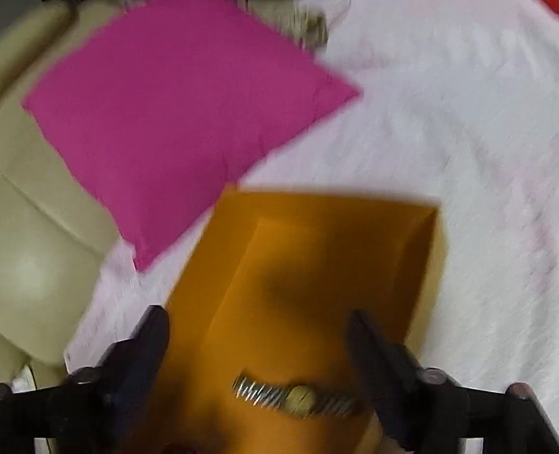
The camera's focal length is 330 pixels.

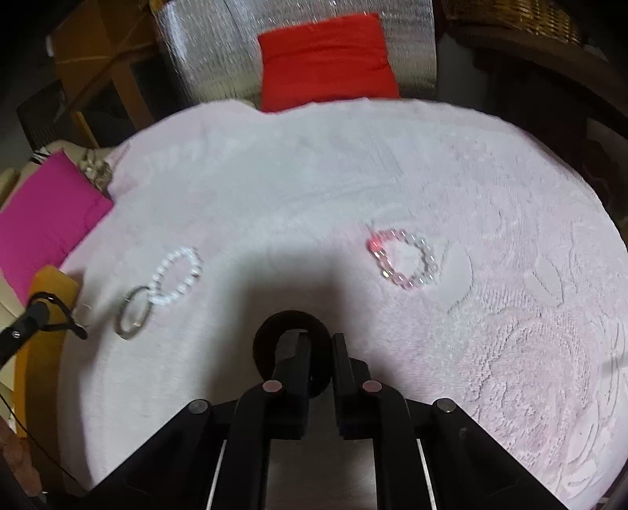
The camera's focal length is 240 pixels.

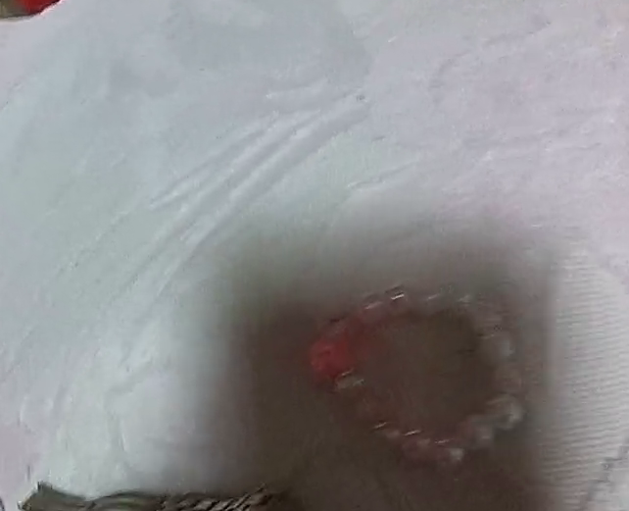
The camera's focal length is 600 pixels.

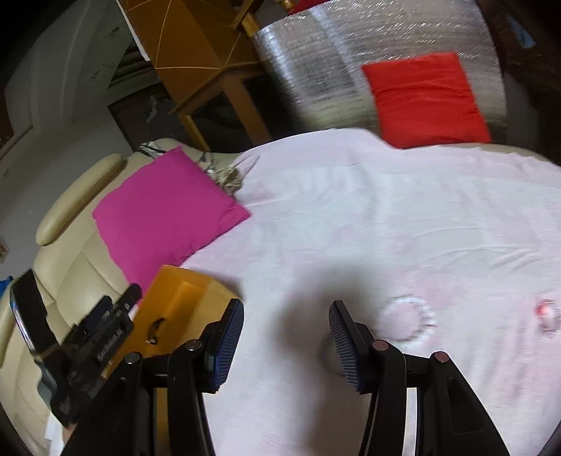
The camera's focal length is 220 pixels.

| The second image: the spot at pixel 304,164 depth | 263 millimetres. |
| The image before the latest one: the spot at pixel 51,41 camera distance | 419 millimetres. |
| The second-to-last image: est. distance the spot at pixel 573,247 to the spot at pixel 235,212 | 107 millimetres. |
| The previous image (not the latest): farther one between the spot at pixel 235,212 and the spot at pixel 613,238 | The spot at pixel 235,212. |
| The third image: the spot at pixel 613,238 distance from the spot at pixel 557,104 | 45 millimetres. |
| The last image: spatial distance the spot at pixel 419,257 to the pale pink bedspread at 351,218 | 146 millimetres. |
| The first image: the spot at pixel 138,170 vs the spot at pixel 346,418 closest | The spot at pixel 346,418. |
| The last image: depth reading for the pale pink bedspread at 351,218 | 354 millimetres. |
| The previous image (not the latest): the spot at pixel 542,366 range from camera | 130 millimetres. |
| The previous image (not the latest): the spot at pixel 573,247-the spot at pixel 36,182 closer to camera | The spot at pixel 573,247. |
